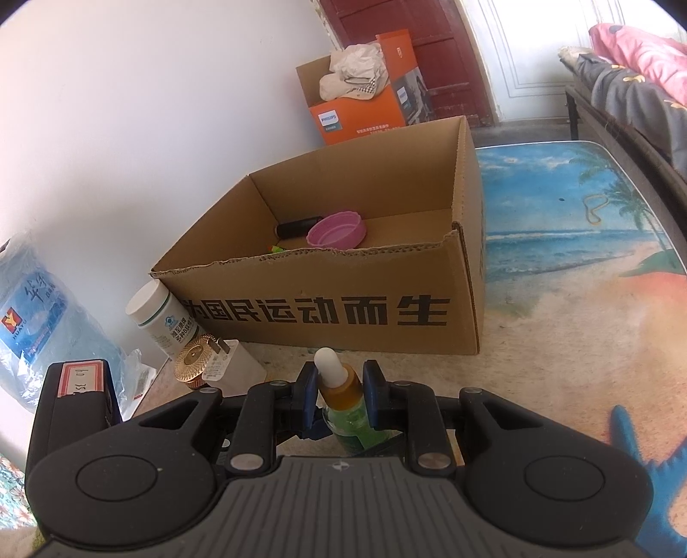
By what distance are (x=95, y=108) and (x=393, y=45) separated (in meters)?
1.122

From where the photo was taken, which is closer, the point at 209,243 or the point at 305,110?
the point at 209,243

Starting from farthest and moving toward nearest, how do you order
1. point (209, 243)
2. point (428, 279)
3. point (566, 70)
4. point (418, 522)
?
point (566, 70) > point (209, 243) > point (428, 279) > point (418, 522)

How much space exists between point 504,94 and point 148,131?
183.7cm

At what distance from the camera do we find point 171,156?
2.753 feet

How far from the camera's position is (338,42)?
5.150 ft

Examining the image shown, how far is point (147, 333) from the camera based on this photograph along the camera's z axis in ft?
0.918

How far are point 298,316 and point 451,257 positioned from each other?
0.439ft

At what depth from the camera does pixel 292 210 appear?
44.7 cm

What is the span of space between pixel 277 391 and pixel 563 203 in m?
0.354

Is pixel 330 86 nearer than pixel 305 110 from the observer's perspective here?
Yes

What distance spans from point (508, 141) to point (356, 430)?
1.782 metres

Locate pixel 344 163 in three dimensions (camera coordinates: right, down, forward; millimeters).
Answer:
(3, -155, 364)

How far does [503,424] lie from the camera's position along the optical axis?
0.072m

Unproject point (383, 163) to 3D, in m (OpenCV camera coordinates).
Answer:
(0.049, -0.148, 0.345)

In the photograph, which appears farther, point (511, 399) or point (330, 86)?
point (330, 86)

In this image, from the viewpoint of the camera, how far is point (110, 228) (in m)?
0.693

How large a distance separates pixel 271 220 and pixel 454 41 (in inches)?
69.11

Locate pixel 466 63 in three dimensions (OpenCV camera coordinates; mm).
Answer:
(724, -1330, 1406)

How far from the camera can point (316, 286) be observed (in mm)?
210

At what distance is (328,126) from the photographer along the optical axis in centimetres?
130.8

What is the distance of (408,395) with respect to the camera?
0.090 m

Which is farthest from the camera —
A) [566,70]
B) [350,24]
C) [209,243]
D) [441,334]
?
[350,24]
